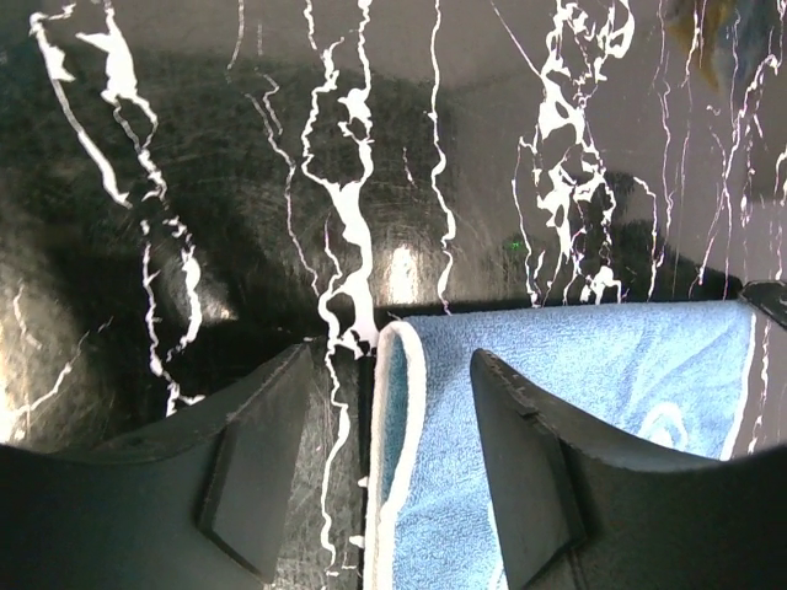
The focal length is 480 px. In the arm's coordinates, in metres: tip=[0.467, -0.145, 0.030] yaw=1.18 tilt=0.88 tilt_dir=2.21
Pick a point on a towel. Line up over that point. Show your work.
Towel: at (659, 369)
Going straight down, the gripper lands at: (361, 349)
Gap right in the picture ≈ 0.158 m
Gap up in the picture ≈ -0.027 m
Picture right, in the arm's axes = (cos(yaw), sin(yaw)) = (cos(1.18), sin(1.18)) = (0.381, 0.925)
Picture up, in the arm's axes = (-sin(yaw), cos(yaw)) = (-0.925, 0.381)
Move = gap right × picture right + gap up × picture up = 0.158 × (0.381, 0.925) + (-0.027) × (-0.925, 0.381) = (0.085, 0.136) m
Target = tip + move = (0.467, -0.145) + (0.085, 0.136) = (0.552, -0.009) m
Length of the move = √(0.085² + 0.136²) = 0.160 m
Lined up already (within 0.02 m)? 0.160 ≥ 0.02, so no
